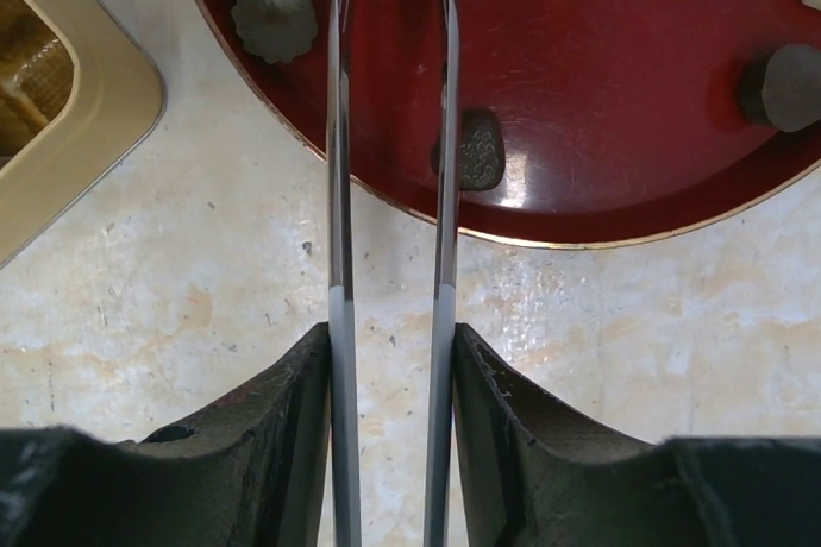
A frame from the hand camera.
Estimate how far the red plate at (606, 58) sits to the left or right of the gripper tips.
The left-right offset of the red plate with respect to the end effector is 0.084 meters right.
gripper pushed 0.058 meters where it points... still short of the red plate? Reply YES or NO.
YES.
